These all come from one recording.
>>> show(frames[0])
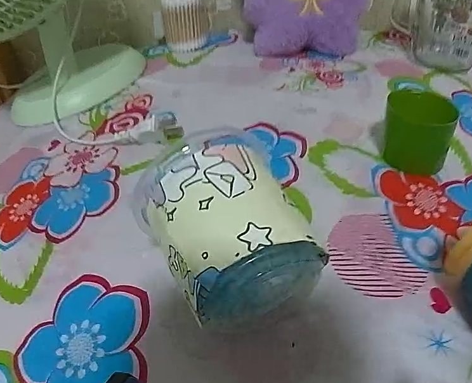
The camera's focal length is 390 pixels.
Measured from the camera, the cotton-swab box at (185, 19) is 451mm away.
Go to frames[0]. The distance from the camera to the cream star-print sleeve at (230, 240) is 149mm.
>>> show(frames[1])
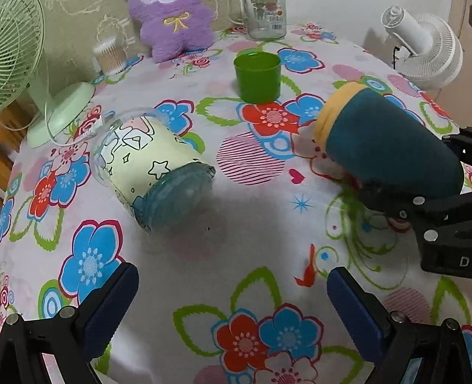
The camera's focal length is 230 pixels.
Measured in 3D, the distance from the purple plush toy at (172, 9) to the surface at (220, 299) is 420mm.
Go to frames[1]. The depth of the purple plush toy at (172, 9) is 281mm.
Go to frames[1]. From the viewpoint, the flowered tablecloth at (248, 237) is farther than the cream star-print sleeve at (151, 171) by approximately 38mm.
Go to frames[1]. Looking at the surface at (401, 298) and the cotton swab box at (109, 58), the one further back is the cotton swab box at (109, 58).
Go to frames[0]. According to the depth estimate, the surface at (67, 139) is 352mm from the camera.
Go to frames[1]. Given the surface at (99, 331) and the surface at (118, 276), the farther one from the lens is the surface at (118, 276).
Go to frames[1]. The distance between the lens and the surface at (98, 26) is 308mm.
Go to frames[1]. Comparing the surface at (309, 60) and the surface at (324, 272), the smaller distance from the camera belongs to the surface at (324, 272).
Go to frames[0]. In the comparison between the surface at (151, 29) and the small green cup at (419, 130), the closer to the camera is the small green cup at (419, 130).
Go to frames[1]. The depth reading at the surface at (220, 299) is 142mm.
